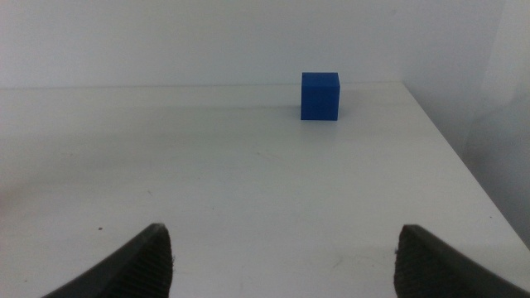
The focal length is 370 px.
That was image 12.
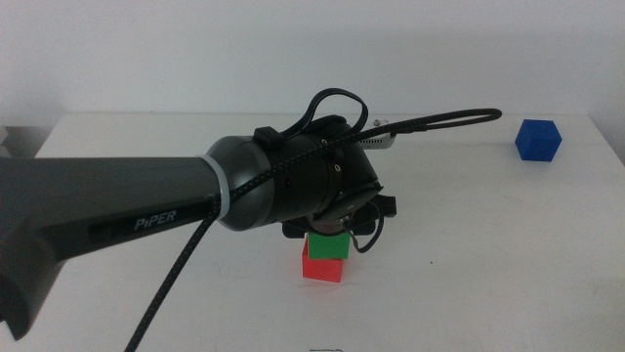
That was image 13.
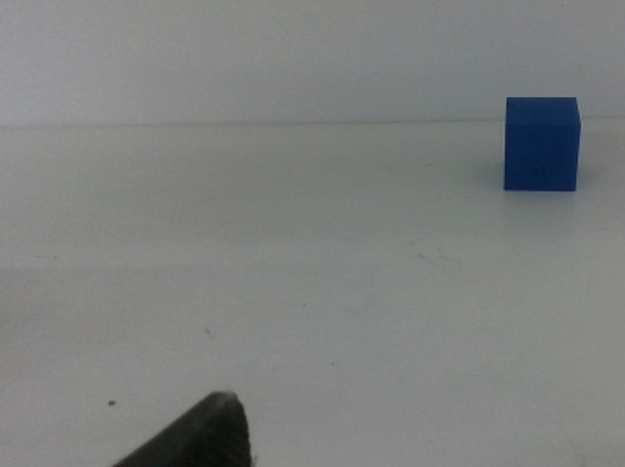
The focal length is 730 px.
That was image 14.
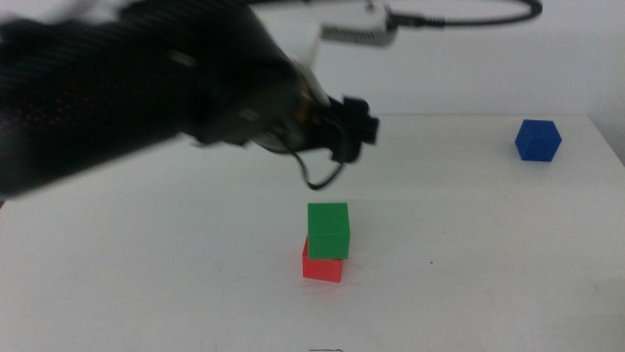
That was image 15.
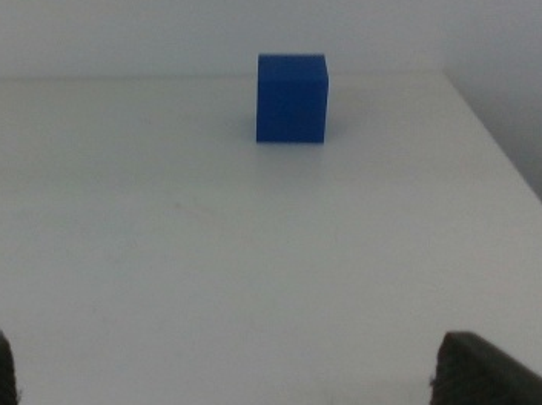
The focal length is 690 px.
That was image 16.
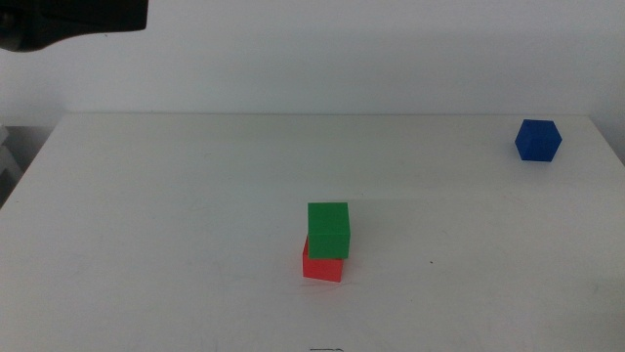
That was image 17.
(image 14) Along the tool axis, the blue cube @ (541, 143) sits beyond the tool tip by 39.1 centimetres.
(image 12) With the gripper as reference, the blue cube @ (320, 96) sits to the right.
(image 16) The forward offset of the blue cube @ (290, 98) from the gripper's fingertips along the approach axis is 39.2 centimetres.
